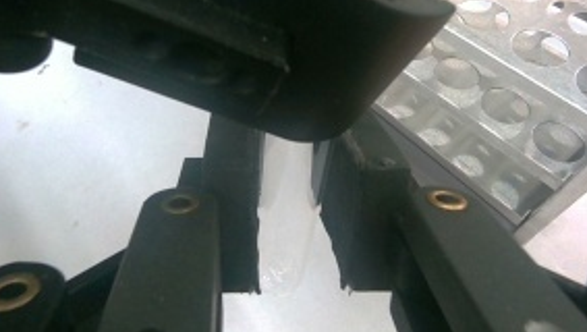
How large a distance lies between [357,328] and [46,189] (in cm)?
15.0

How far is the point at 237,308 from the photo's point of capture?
0.180 meters

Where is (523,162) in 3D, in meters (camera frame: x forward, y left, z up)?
(0.175, -0.085, 0.001)

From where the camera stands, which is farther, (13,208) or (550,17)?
(13,208)

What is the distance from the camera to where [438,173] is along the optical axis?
215mm

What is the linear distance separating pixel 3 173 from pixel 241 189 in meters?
0.182

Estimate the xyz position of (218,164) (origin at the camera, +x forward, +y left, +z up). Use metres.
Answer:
(0.077, 0.013, 0.000)

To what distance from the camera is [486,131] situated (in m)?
0.181

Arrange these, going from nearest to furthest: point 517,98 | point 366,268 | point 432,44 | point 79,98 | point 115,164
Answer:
point 366,268 → point 517,98 → point 432,44 → point 115,164 → point 79,98

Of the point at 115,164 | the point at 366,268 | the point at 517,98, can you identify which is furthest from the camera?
the point at 115,164

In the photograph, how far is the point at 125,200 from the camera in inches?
7.93

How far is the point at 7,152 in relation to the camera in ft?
0.695

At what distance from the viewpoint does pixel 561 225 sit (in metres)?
0.206

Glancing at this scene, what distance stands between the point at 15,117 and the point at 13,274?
202 millimetres

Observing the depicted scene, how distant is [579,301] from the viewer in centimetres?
6.7

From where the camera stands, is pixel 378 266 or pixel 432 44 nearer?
pixel 378 266

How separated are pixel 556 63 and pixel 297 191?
0.111 meters

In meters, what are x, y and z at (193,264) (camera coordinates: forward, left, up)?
(0.060, 0.013, -0.013)

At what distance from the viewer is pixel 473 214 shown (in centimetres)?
7.4

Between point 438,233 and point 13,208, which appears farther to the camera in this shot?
point 13,208

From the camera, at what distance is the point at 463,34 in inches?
6.43

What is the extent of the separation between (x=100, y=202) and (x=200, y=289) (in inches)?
6.43

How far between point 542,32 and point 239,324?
15.4 cm
